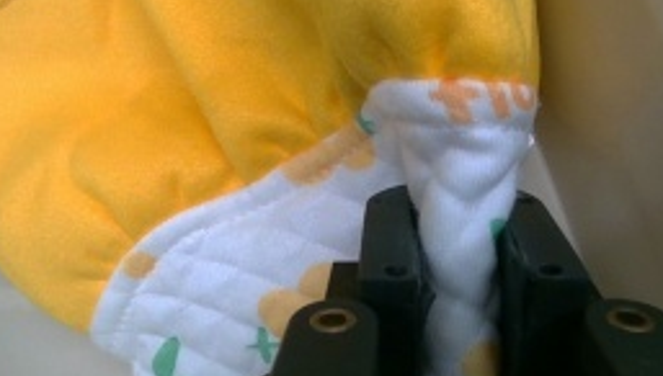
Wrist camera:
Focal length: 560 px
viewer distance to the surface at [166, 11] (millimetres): 113
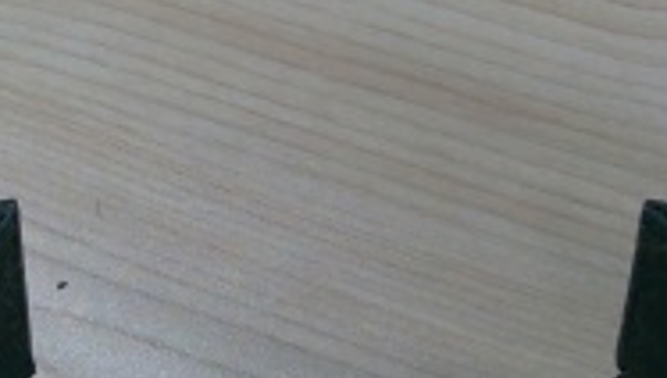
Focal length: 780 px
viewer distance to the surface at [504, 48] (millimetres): 168
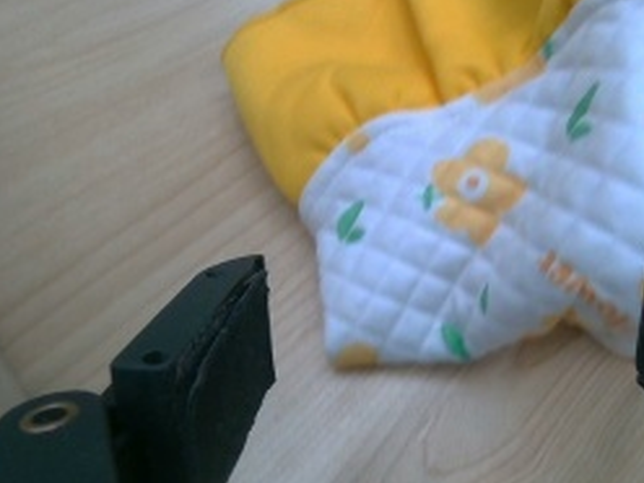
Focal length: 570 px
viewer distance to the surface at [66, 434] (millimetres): 65
